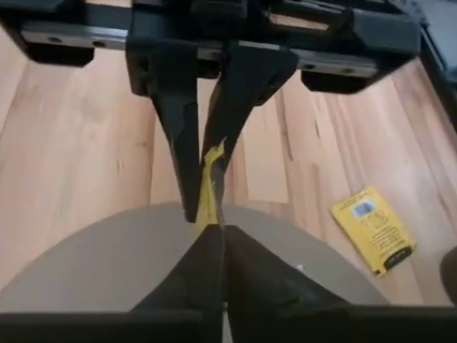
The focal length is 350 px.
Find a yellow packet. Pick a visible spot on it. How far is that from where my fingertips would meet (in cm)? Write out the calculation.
Where the fingertips would meet: pixel (225, 240), depth ≈ 10.9 cm
Yellow packet: pixel (366, 217), depth ≈ 34.1 cm
Ahead = object depth − fingertip depth = 34.1 − 10.9 = 23.2 cm
Right of the fingertips ≈ 16.2 cm
Down from the fingertips ≈ 1.7 cm
Total distance = √(ahead² + right² + down²) = √(23.2² + 16.2² + 1.7²) = 28.3 cm
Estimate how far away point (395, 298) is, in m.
0.31
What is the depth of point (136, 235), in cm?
29.0
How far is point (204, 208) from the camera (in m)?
0.15
